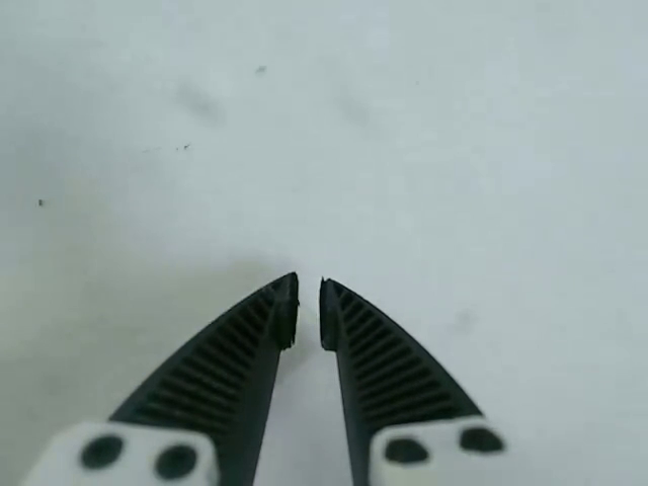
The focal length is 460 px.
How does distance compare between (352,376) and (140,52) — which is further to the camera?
(140,52)

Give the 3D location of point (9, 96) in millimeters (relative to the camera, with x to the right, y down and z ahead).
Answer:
(-112, -51, 157)

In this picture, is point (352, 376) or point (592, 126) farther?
point (592, 126)

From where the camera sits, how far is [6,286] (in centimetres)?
16.7

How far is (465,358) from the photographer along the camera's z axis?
0.170 metres

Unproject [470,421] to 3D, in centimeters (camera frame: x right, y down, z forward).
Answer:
(2.4, 3.2, 8.2)

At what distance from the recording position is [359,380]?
9.8 centimetres

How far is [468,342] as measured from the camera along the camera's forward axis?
16.9 cm

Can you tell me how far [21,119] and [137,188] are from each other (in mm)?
46

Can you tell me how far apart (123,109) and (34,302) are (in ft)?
0.256

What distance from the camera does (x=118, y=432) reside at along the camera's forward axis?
0.076 meters

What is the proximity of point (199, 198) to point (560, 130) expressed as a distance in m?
0.128

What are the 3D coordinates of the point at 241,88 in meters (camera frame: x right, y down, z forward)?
(-0.032, -0.053, 0.156)

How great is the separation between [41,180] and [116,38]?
0.185ft

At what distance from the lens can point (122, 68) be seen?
155 mm

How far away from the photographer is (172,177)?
161mm

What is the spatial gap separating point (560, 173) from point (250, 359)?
12.4 cm

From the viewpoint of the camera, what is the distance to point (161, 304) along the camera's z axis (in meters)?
0.168

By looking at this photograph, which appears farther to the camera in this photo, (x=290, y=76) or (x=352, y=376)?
(x=290, y=76)

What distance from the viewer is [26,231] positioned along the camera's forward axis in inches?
6.49

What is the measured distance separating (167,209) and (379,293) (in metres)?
0.082
